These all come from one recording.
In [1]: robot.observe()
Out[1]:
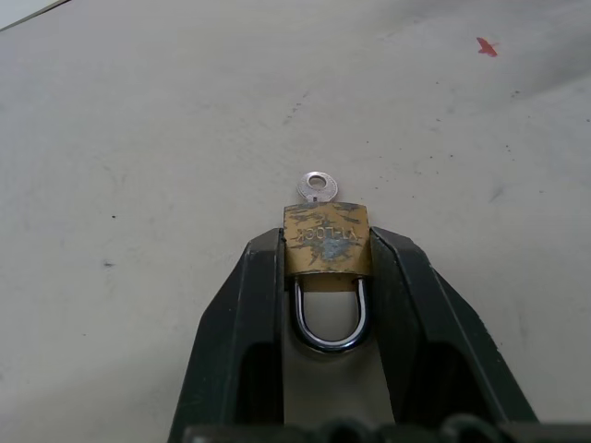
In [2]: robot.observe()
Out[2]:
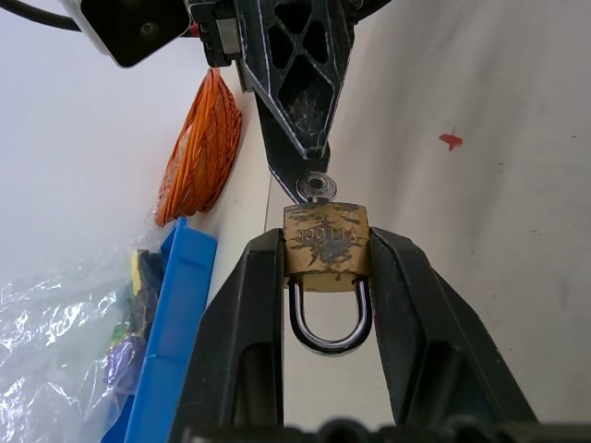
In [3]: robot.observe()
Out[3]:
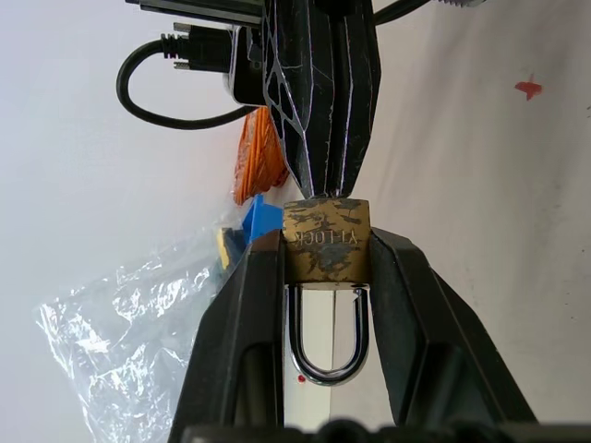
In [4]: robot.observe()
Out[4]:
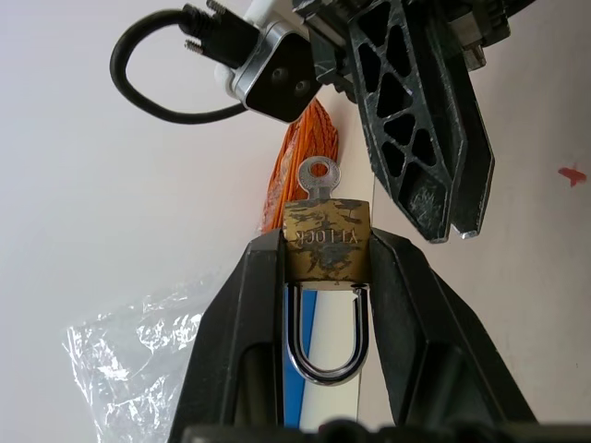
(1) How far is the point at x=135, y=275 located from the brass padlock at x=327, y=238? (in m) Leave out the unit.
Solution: 0.624
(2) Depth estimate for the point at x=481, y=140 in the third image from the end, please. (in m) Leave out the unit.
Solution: 0.150
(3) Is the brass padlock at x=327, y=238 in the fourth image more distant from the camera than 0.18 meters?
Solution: no
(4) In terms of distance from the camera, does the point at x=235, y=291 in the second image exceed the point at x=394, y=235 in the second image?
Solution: no
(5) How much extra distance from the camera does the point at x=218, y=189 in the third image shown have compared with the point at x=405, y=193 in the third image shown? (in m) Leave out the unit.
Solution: 0.464
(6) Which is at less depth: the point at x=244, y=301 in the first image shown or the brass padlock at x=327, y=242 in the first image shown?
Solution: point at x=244, y=301 in the first image shown
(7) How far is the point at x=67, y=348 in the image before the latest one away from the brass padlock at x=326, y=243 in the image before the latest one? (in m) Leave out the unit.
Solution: 0.573
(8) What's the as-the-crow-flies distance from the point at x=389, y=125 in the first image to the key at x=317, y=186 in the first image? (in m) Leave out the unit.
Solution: 0.043
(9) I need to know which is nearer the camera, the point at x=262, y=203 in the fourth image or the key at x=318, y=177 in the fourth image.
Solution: key at x=318, y=177 in the fourth image
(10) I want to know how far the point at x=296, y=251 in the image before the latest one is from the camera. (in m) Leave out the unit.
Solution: 0.095
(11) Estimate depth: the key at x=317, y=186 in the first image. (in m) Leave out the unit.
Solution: 0.113
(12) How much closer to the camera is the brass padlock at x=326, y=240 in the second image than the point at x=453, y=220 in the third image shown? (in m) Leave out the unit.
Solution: 0.096
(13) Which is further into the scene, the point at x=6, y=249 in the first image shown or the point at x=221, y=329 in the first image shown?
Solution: point at x=6, y=249 in the first image shown
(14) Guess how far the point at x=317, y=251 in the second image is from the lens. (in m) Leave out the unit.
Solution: 0.090
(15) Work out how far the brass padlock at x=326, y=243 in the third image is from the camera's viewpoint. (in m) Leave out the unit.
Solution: 0.094
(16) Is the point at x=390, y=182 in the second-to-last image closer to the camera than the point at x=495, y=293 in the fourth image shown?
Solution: no
